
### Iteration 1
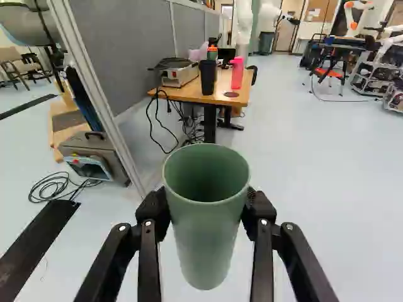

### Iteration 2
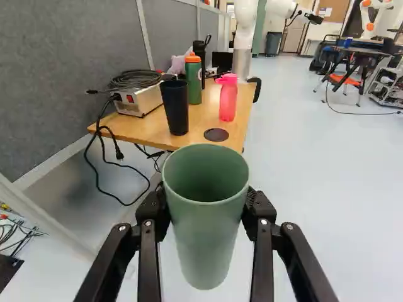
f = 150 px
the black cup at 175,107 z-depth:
18.6 in
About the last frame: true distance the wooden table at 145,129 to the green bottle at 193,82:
12.5 in
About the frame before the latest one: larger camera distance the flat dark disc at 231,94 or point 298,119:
point 298,119
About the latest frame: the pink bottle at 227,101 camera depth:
23.1 in
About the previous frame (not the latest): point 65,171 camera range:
53.8 in
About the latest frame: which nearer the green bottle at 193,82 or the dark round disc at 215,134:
the dark round disc
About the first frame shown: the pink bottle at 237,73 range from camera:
36.3 in
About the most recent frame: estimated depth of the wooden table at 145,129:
22.8 in
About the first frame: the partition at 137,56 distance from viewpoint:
33.4 in
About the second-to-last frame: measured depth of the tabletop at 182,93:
35.8 in
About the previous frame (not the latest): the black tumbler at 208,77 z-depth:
32.0 in
